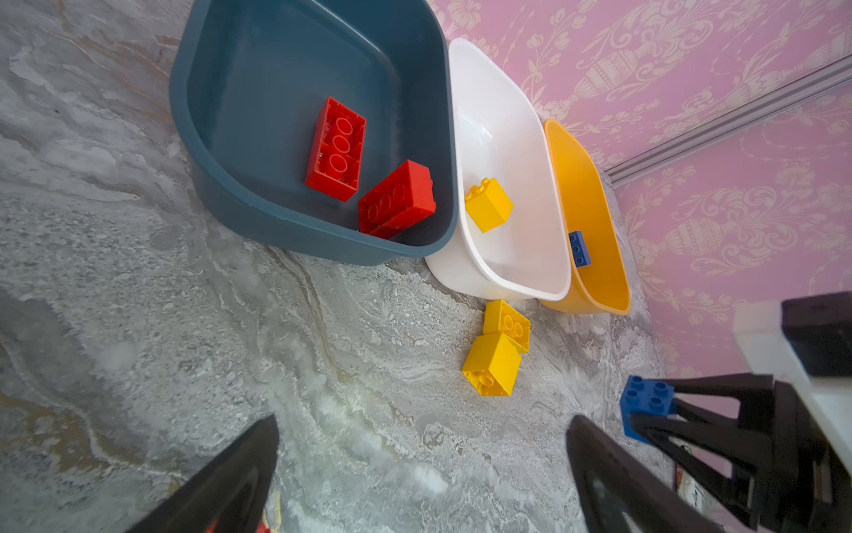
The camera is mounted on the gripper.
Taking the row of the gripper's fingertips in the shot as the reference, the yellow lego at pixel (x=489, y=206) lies above it.
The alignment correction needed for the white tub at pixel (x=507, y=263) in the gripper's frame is 10.3 cm to the right and 7.1 cm down.
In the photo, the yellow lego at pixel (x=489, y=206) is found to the right of the gripper.
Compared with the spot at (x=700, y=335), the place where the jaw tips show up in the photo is lower.
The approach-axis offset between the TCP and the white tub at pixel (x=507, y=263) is 24.9 cm.
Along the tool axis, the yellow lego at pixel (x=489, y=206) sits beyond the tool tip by 24.0 cm.
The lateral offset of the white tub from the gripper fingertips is 10.3 cm to the right.
